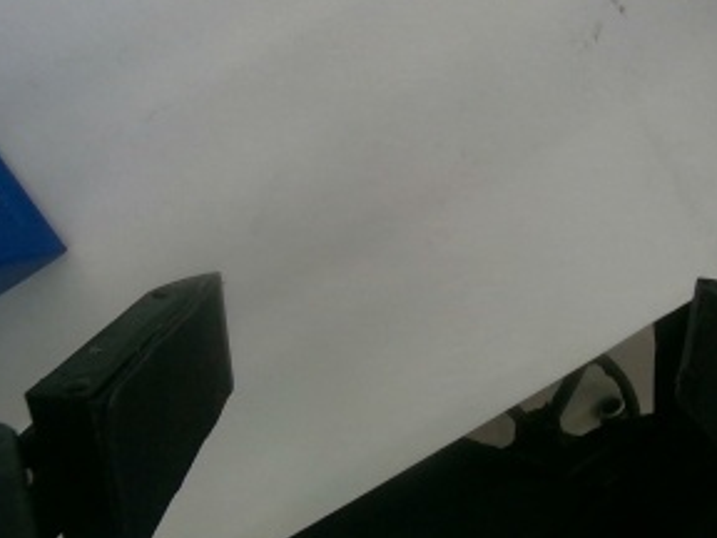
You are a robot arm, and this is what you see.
1. Compute the depth of the point at [431, 83] in camera coordinates. (Unit: centimetres)
The camera depth at the point at [431, 83] is 20.1 centimeters.
2. What distance is there between the point at [586, 155] and the point at [93, 16] (centimetres)?
The distance from the point at [586, 155] to the point at [93, 16] is 18.7 centimeters.
3. Is the point at [6, 384] at less than 40 centimeters from the camera? (Y/N)
Y.
4. Checking: how far is the point at [252, 170] from the point at [6, 384] (centimetres)?
A straight line from the point at [252, 170] to the point at [6, 384] would be 12.0 centimeters long.
5. Quick check: how far is the point at [417, 188] from the point at [431, 83] (centimetres)?
The estimated distance from the point at [431, 83] to the point at [417, 188] is 3.9 centimeters.
